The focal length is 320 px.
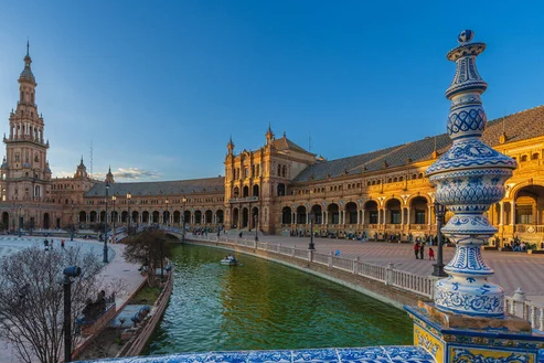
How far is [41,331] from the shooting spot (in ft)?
24.2

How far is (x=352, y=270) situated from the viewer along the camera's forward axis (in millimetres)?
18098

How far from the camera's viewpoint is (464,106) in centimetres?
244

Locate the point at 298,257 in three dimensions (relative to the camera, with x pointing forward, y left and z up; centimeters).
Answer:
(2477, -198, -595)

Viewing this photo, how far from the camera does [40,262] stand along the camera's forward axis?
765 centimetres

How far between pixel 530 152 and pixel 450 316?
39108 millimetres

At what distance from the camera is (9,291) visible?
7.13 m

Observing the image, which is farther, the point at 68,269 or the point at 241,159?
the point at 241,159

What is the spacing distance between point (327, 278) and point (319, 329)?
8432 millimetres

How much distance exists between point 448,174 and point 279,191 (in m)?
61.0

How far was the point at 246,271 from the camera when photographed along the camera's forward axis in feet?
78.7

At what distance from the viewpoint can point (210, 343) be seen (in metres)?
10.8

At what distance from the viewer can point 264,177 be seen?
62.6 meters

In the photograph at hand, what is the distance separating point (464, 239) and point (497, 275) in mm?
17227

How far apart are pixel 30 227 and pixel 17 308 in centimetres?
7551

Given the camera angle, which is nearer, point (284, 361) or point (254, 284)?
point (284, 361)

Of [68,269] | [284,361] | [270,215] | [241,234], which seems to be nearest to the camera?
[284,361]

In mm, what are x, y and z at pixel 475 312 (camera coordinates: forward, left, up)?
(2114, -1287, -842)

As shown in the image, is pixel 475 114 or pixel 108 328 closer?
pixel 475 114

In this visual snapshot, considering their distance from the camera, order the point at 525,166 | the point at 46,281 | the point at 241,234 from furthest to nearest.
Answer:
1. the point at 241,234
2. the point at 525,166
3. the point at 46,281

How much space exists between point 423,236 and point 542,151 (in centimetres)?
1303

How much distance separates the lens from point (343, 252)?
93.4 ft

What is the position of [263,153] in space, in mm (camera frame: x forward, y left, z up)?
(63437, 1968, 5407)
